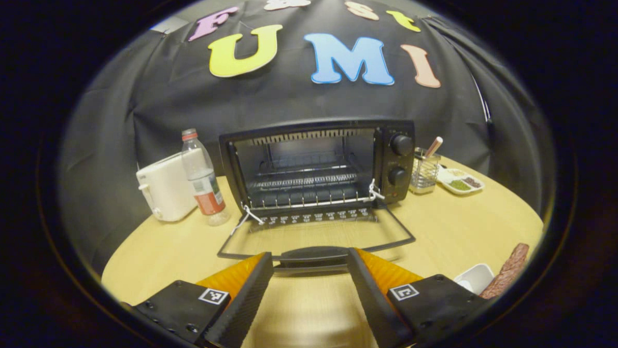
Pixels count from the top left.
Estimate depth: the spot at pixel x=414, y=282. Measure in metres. Close to 0.061 metres.
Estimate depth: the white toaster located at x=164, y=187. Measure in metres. Close to 0.291 metres.
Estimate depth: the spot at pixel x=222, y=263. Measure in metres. Close to 0.214 metres.
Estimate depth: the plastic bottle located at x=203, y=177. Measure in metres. Close to 0.287 metres.
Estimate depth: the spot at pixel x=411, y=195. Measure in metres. Close to 0.360 metres.
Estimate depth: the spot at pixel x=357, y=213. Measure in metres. Close to 0.323 metres.
